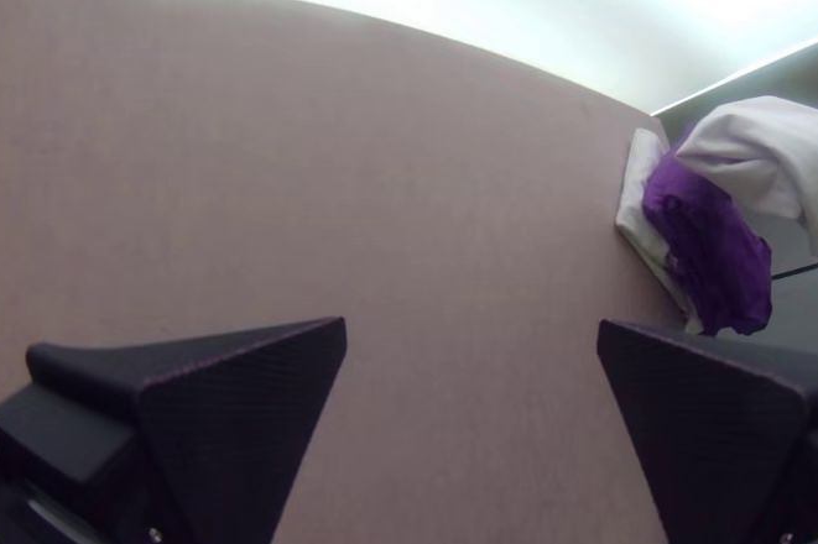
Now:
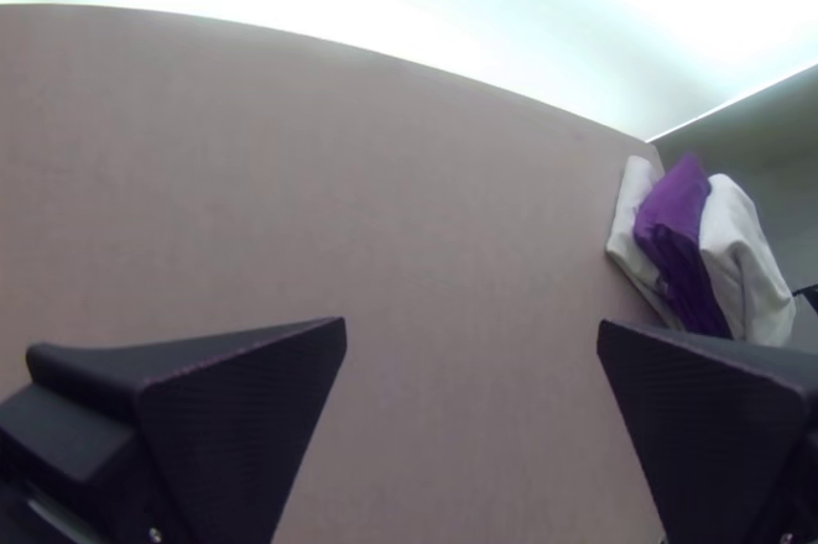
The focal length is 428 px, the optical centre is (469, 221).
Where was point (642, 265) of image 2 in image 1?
[652, 238]
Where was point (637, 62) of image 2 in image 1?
[642, 33]
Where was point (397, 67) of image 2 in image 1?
[398, 34]
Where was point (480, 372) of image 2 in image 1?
[490, 352]
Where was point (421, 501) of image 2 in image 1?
[431, 489]
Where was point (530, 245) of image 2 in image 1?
[538, 218]
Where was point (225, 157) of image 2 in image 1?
[218, 130]
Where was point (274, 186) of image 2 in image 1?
[270, 158]
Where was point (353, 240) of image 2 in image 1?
[355, 214]
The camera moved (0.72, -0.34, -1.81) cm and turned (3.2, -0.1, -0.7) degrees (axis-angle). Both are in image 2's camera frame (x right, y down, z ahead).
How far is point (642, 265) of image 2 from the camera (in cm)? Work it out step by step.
Same point in image 1: (652, 238)
Lens distortion: too large to triangulate
Depth by eye ~ 54.6 cm
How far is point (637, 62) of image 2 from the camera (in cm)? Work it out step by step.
Same point in image 1: (642, 33)
Lens distortion: too large to triangulate
Depth by eye ~ 73.0 cm
